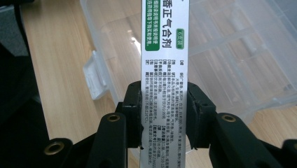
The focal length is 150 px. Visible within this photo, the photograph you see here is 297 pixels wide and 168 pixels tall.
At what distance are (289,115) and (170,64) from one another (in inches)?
14.83

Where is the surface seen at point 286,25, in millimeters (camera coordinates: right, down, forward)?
(351, -148, 384)

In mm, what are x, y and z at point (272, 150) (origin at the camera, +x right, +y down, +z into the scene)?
(51, 27, 62)

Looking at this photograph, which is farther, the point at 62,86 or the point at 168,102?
the point at 62,86

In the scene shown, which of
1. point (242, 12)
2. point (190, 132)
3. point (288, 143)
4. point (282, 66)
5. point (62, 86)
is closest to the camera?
point (288, 143)

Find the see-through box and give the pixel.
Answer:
(227, 52)

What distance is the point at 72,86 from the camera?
1.062 feet

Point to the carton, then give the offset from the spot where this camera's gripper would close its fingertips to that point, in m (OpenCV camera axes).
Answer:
(164,70), offset (0.001, -0.015, -0.021)

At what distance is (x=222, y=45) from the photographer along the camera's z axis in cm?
36.3

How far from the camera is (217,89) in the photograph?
1.090ft

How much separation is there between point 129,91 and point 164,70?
0.025m

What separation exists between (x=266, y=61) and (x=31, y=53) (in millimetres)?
542

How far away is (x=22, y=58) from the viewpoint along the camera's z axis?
41.2 cm

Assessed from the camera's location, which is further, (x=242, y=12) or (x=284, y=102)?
(x=242, y=12)

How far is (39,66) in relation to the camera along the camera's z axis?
33.3 centimetres

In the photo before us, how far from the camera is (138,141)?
0.262ft

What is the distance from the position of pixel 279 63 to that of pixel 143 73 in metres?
0.411

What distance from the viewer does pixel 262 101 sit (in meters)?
0.329

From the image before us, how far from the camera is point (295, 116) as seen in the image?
0.322 metres
